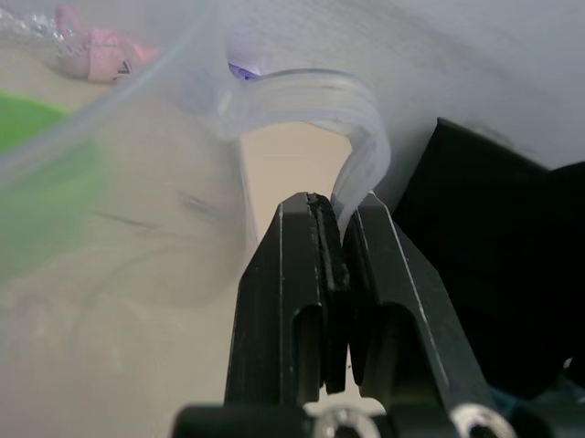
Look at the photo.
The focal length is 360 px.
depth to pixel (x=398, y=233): 6.8 cm
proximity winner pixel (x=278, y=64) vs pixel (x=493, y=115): pixel (x=278, y=64)
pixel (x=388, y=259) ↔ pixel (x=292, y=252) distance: 1.7 cm
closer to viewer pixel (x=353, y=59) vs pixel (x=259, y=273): pixel (x=259, y=273)
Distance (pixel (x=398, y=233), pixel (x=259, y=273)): 2.7 cm
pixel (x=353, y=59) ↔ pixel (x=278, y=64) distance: 14.0 cm
